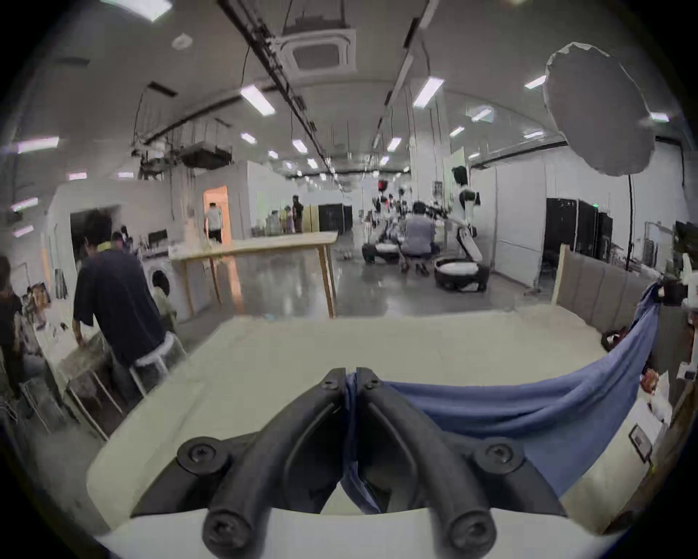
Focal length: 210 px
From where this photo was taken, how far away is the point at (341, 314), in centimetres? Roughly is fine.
~209 cm
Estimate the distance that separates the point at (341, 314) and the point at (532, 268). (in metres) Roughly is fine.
~2.59 m
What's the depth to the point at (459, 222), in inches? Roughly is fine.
~82 in
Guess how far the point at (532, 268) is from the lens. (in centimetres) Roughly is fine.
~207 cm
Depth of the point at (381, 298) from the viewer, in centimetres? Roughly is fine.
~239 cm
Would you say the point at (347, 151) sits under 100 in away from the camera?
nope
